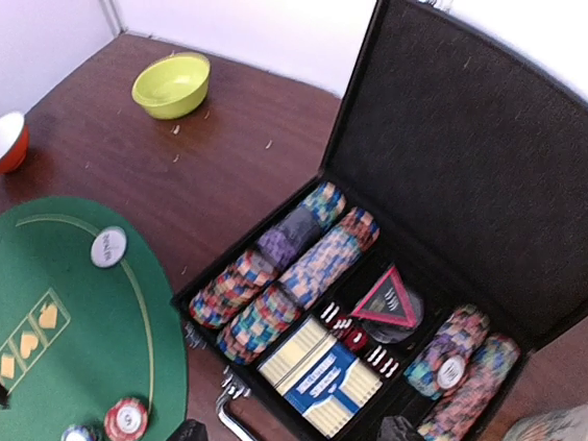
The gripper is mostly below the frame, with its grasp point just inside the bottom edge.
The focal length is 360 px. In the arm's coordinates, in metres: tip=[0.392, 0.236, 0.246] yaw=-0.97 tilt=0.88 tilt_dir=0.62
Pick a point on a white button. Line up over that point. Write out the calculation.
White button: pixel (108, 247)
Spot straight below the gripper: (299, 422)
Gap right in the image ≈ -0.219 m
Gap up in the image ≈ 0.183 m
Image right, in the arm's axes = (cos(yaw), sin(yaw)) = (cos(-0.97), sin(-0.97)) = (0.565, -0.825)
Image up, in the arm's axes = (-sin(yaw), cos(yaw)) = (0.825, 0.565)
Move = gap right × image right + gap up × image up = -0.219 × (0.565, -0.825) + 0.183 × (0.825, 0.565) = (0.027, 0.284) m
Target = tip + move = (0.392, 0.236) + (0.027, 0.284) = (0.419, 0.520) m
Length of the move = √(0.027² + 0.284²) = 0.285 m
Lined up before the move (within 0.02 m)? 0.285 ≥ 0.02, so no
